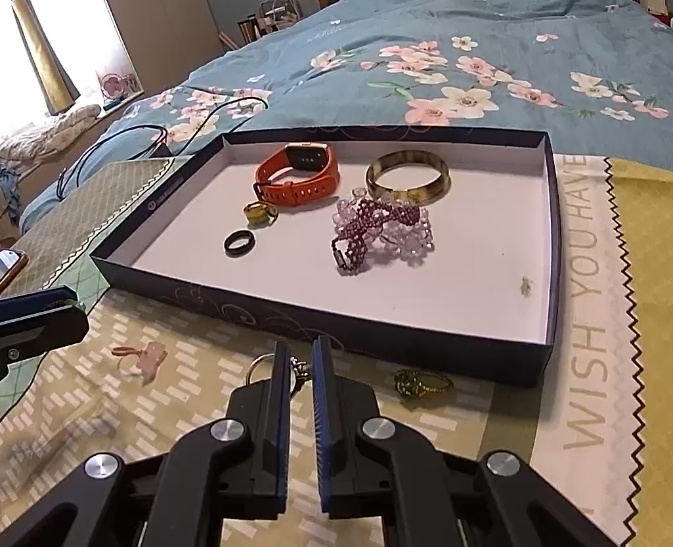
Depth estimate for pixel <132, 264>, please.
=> 30 cm.
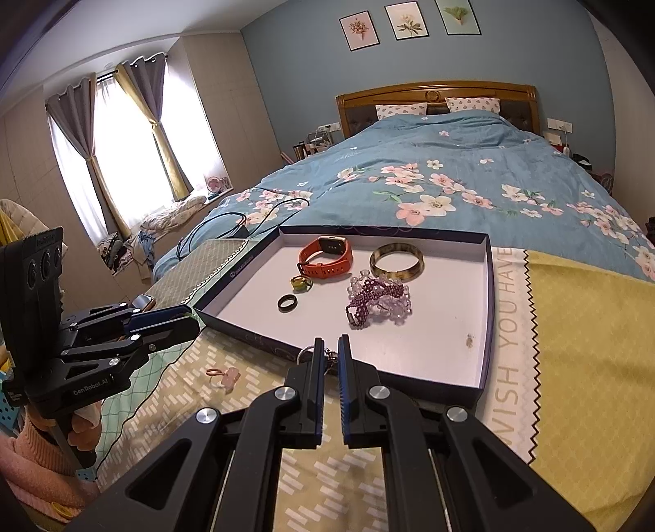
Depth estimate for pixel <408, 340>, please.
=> 20 cm.
